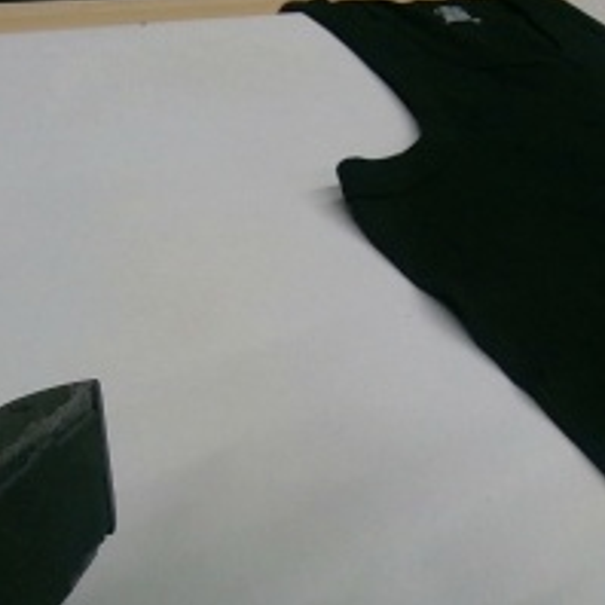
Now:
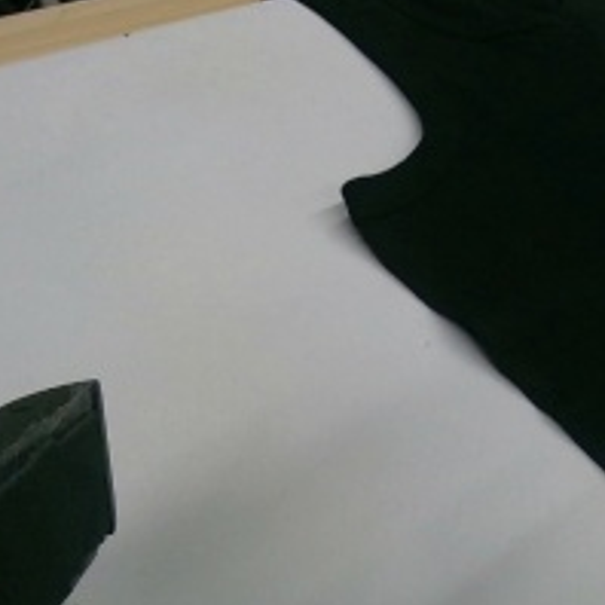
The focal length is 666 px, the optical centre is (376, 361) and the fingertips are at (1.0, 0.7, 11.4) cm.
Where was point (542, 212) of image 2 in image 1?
[531, 213]
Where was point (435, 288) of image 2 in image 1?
[420, 266]
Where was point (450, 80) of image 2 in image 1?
[450, 95]
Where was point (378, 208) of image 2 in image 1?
[372, 190]
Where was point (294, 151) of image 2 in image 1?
[293, 135]
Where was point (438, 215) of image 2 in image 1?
[429, 203]
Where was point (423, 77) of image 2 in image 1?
[425, 91]
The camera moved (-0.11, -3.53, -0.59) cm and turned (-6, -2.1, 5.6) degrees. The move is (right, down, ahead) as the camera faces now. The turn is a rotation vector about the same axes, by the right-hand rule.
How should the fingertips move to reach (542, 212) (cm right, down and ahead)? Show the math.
In image 1: (531, 213)
Lens distortion: small
With the camera's turn undone = (531, 213) rotated by (6, 2.1, -5.6) degrees = (543, 120)
Parallax in y = 120 - 212 = -92 px
Pixels from centre = 120 - 361 = -241 px
Depth = (focal length * move down - pixels from centre * move ahead) / parallax = (666 * (-3.53) - (-241) * (-0.59)) / (-92) = (-2350.98 - 142.19) / (-92) = -2493.17 / (-92) = 27.1 cm
Right of the camera = (x - centre x) * depth / focal length = (542 - 376) * 27.1 / 666 = 6.8 cm
Down from the camera = (y - centre y) * depth / focal length = (212 - 361) * 27.1 / 666 = -6.1 cm
From the fingertips = (right, down, depth) - fingertips = (6.8, -6.1, 27.1) - (1.0, 0.7, 11.4) = (5.8, -6.8, 15.7) cm
Is that point where the fingertips would close? no
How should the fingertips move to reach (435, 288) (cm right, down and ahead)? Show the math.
In image 1: (420, 266)
Lens distortion: small
With the camera's turn undone = (420, 266) rotated by (6, 2.1, -5.6) degrees = (433, 188)
Parallax in y = 188 - 288 = -100 px
Pixels from centre = 188 - 361 = -173 px
Depth = (focal length * move down - pixels from centre * move ahead) / parallax = (666 * (-3.53) - (-173) * (-0.59)) / (-100) = (-2350.98 - 102.07) / (-100) = -2453.05 / (-100) = 24.5 cm
Right of the camera = (x - centre x) * depth / focal length = (435 - 376) * 24.5 / 666 = 2.2 cm
Down from the camera = (y - centre y) * depth / focal length = (288 - 361) * 24.5 / 666 = -2.7 cm
From the fingertips = (right, down, depth) - fingertips = (2.2, -2.7, 24.5) - (1.0, 0.7, 11.4) = (1.2, -3.4, 13.1) cm
Is that point where the fingertips would close? no
